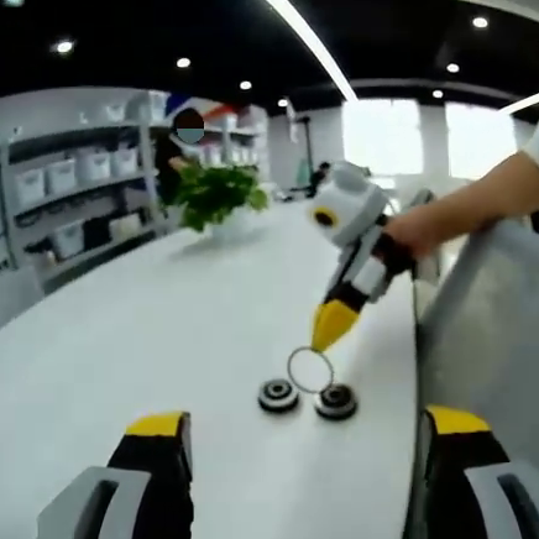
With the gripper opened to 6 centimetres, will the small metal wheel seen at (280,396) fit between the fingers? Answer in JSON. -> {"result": true}
